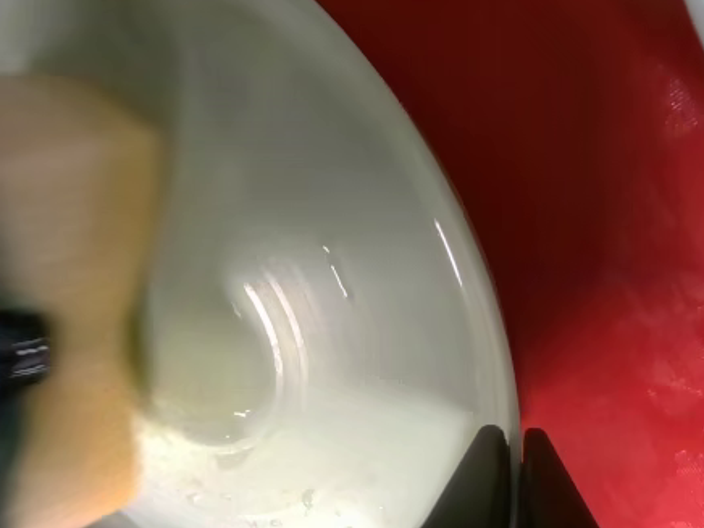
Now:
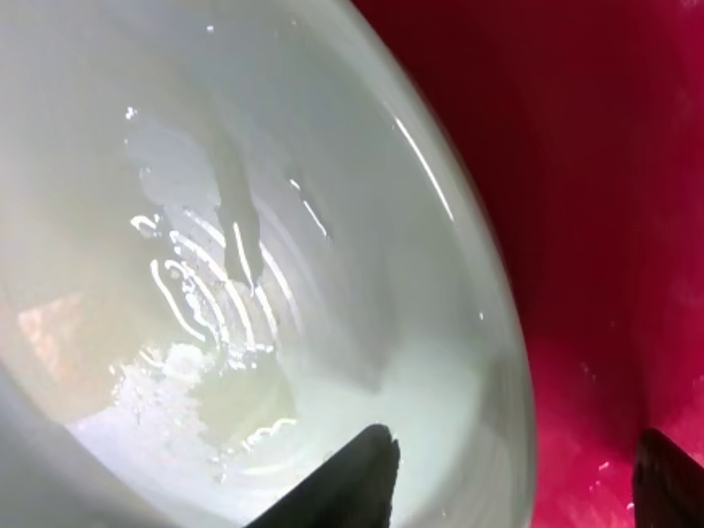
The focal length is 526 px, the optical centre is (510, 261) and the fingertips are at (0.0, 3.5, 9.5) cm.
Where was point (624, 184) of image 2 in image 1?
[612, 278]
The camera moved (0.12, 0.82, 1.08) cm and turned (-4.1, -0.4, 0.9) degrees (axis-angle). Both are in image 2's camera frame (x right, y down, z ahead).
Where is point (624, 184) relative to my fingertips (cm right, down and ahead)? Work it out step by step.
In image 1: (612, 278)
Lens distortion: small
Corrected for the turn = (612, 278) rotated by (4.1, 0.4, -0.9) degrees = (616, 239)
Parallax in y = 239 - 184 = 55 px
Pixels from centre = 239 - 261 = -22 px
Depth = (focal length * move down - pixels from centre * move ahead) / parallax = (526 * 0.82 - (-22) * 1.08) / 55 = (431.32 - (-23.76)) / 55 = 455.08 / 55 = 8.3 cm
Right of the camera = (x - centre x) * depth / focal length = (624 - 510) * 8.3 / 526 = 1.8 cm
Down from the camera = (y - centre y) * depth / focal length = (184 - 261) * 8.3 / 526 = -1.2 cm
From the fingertips = (right, down, depth) - fingertips = (1.8, -1.2, 8.3) - (0.0, 3.5, 9.5) = (1.8, -4.7, -1.2) cm
If I closed now, would that point be between the fingertips? no
